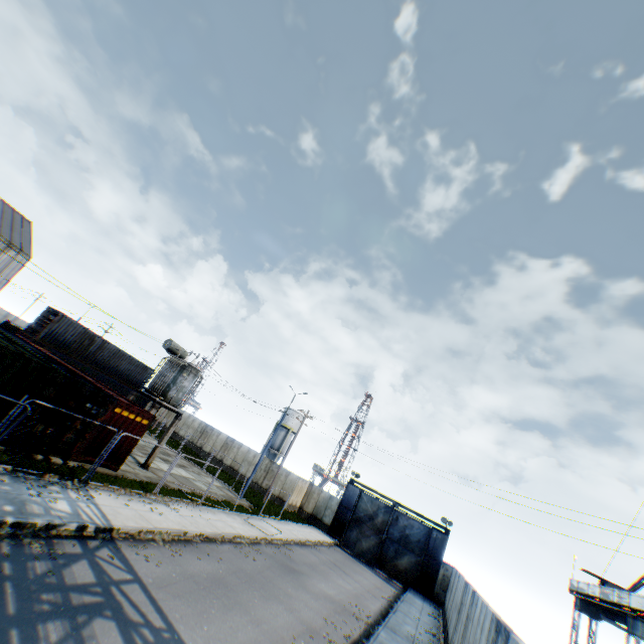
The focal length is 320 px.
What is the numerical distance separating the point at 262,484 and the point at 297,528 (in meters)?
9.51

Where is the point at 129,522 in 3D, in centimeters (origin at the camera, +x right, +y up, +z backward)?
(-671, -699, -1122)

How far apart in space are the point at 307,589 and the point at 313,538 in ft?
44.0

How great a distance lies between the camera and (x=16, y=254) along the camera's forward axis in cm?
4428

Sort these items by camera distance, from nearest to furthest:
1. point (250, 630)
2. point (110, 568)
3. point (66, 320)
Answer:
1. point (110, 568)
2. point (250, 630)
3. point (66, 320)

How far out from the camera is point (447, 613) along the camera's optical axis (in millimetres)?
21781

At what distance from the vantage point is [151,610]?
7793mm

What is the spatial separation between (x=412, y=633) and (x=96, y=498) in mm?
16691

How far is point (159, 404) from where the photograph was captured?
19.3 m

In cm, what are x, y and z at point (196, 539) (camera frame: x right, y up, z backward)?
(-532, -925, -1367)

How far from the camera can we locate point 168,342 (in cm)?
2228

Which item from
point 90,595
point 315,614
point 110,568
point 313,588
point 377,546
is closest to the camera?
point 90,595

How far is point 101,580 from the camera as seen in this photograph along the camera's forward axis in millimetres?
7863

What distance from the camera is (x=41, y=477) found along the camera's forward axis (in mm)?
10727

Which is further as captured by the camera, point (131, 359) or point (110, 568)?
point (131, 359)

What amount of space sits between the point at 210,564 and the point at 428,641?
1301cm

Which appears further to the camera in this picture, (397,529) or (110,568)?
(397,529)

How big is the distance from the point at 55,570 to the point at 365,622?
552 inches

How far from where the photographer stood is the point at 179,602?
8.72 metres

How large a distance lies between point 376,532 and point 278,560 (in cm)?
2055

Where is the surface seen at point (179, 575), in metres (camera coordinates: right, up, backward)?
(-4.47, -7.94, -10.10)

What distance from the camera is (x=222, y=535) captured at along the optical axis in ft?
51.2

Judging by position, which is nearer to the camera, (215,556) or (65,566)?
(65,566)
